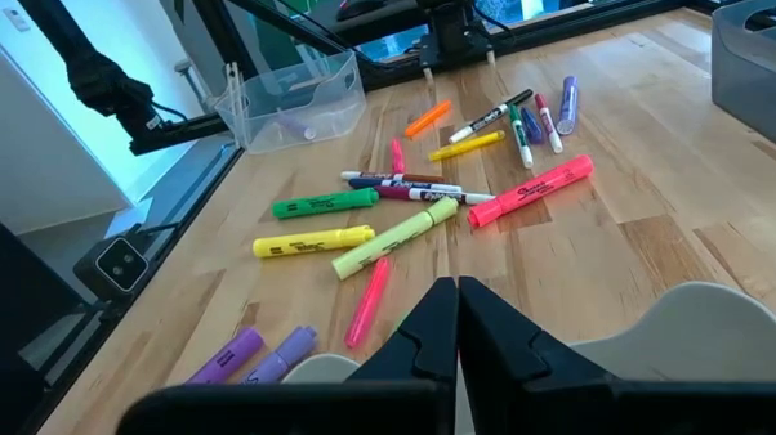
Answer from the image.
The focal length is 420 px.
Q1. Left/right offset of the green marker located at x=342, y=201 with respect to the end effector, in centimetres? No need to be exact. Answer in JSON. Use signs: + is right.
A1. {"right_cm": -9}

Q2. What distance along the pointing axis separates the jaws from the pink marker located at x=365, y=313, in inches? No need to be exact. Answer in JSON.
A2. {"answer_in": 7}

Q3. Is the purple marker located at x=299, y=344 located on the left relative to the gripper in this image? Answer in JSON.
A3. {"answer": true}

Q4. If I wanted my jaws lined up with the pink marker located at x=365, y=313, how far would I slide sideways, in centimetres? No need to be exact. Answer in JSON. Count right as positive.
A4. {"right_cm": -5}

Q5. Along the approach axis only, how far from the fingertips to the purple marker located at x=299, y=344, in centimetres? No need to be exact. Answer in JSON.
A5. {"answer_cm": 14}

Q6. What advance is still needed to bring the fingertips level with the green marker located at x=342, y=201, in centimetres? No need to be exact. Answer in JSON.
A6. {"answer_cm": 31}

